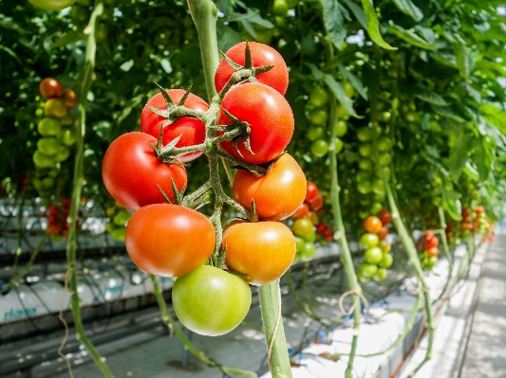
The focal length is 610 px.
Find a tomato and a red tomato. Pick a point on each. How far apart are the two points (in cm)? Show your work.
Tomato: at (139, 171), depth ≈ 44.9 cm
Red tomato: at (169, 239), depth ≈ 42.1 cm
Gap across the image ≈ 5.5 cm
Depth gap = 44.9 − 42.1 = 2.8 cm
Distance = √(gap across the image² + depth gap²) = √(5.5² + 2.8²) = 6.2 cm
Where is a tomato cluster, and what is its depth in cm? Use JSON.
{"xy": [376, 247], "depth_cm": 166.7}
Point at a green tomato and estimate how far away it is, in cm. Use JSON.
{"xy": [211, 300], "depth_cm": 42.8}
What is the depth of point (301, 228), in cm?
134.3
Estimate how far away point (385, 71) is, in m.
1.361
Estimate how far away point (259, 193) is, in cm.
46.1
